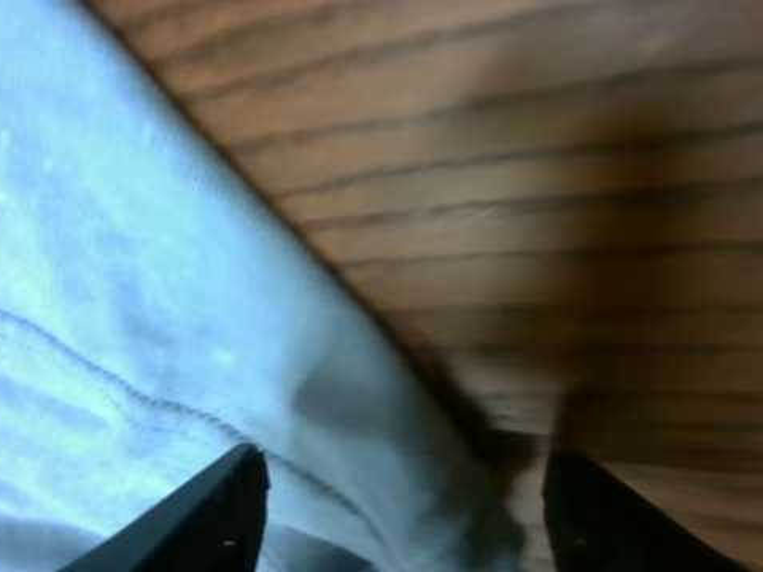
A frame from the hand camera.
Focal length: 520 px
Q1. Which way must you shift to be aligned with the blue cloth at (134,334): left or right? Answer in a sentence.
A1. The blue cloth lies to the gripper's left.

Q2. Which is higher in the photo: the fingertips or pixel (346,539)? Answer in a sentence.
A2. In the photo, the fingertips appear higher than pixel (346,539).

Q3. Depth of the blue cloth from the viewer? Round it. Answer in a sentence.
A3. The range from the camera to the blue cloth is 0.12m.

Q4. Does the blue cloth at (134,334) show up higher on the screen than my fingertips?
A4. Yes.

